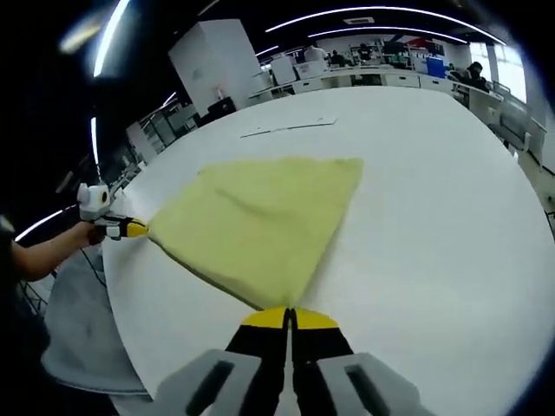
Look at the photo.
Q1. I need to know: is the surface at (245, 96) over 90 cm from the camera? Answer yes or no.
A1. yes

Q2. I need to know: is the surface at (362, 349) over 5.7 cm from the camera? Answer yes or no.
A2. yes

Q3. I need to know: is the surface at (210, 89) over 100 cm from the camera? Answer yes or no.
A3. yes

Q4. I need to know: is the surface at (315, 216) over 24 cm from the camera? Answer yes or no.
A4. no

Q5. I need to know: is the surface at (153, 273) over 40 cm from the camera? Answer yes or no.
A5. no

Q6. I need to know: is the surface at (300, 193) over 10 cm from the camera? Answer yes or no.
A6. yes

